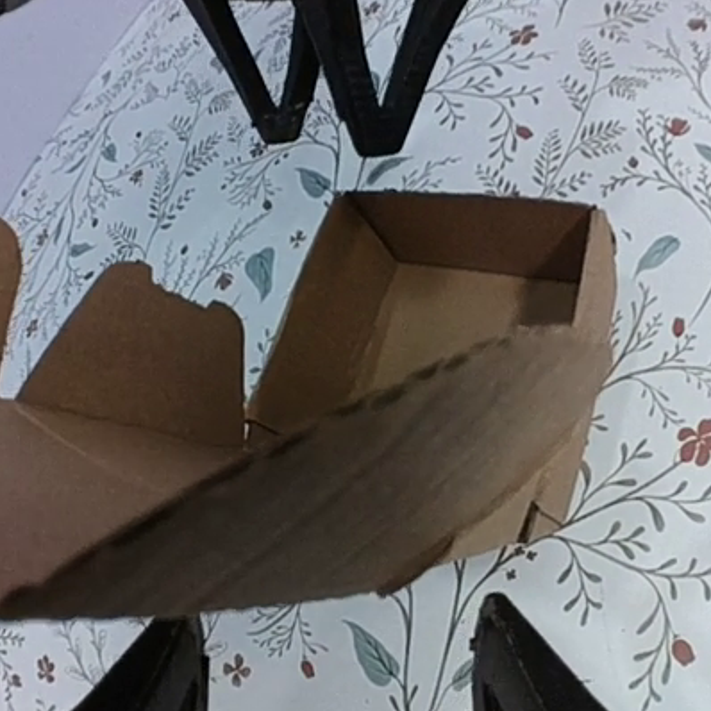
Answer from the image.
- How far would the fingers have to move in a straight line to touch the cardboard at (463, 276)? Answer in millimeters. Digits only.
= 198
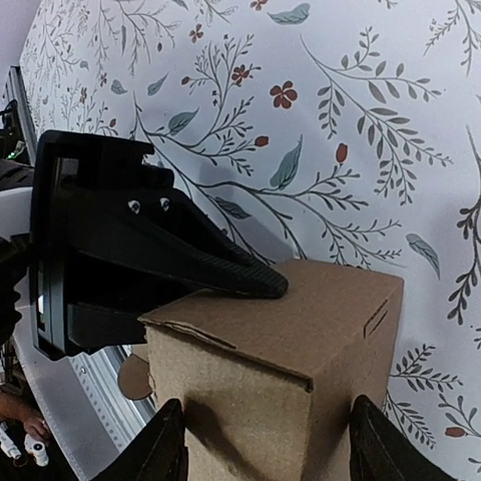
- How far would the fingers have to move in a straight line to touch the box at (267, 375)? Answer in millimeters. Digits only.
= 30
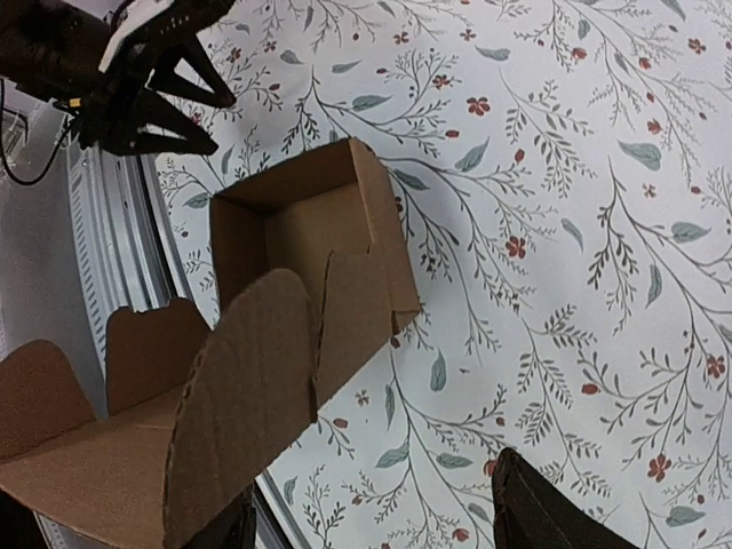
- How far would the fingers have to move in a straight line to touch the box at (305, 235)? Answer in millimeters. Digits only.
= 211
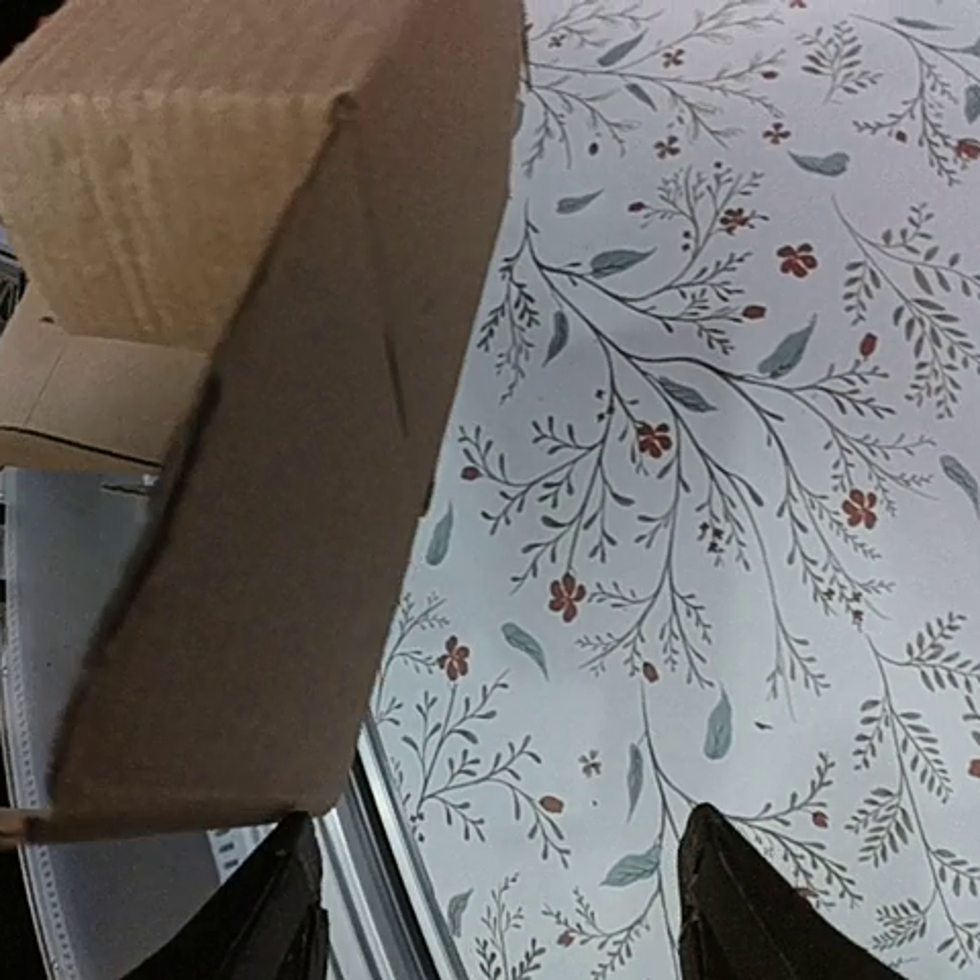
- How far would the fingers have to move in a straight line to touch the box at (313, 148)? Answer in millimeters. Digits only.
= 94
